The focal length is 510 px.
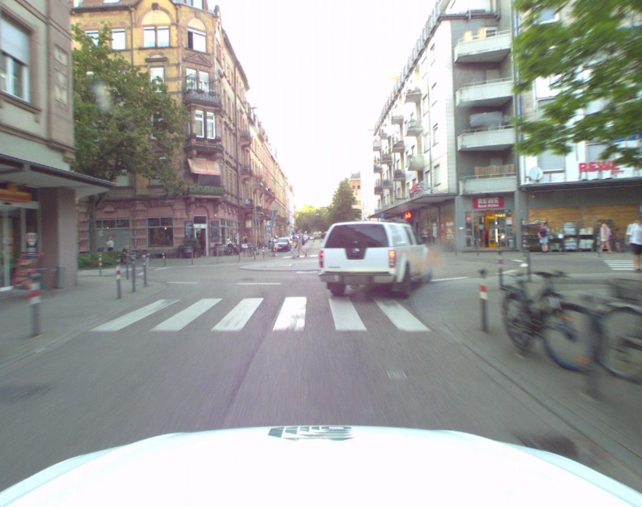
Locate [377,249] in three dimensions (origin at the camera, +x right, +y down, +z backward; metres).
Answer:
(1.18, -0.09, -10.94)

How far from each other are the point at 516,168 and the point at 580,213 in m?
4.22

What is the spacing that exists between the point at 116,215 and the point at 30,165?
27524 mm

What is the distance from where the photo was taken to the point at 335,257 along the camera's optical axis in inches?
442

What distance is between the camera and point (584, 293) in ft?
15.1

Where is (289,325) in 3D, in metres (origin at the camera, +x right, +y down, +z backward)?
(-0.54, 1.16, -8.45)

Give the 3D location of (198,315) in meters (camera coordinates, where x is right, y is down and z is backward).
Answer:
(-2.33, 1.14, -9.55)

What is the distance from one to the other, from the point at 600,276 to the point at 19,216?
16210mm

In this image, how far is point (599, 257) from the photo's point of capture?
899 inches

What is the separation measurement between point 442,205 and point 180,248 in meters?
18.6

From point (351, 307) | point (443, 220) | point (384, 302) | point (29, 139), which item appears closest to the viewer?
point (351, 307)

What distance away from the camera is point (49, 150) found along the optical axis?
1416cm

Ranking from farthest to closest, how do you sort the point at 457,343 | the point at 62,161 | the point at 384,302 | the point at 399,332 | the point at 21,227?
the point at 21,227
the point at 62,161
the point at 384,302
the point at 399,332
the point at 457,343

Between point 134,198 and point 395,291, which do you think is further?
point 134,198

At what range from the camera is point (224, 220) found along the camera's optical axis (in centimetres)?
4087

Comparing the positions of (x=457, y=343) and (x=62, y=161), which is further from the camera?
(x=62, y=161)

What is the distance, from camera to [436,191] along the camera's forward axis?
33.2 meters

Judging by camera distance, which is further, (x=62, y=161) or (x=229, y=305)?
(x=62, y=161)

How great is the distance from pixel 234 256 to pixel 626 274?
28.7m

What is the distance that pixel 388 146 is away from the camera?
5695 cm

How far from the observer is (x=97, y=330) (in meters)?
8.05

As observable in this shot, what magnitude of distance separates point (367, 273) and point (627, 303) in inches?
186

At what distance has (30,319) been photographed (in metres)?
9.13
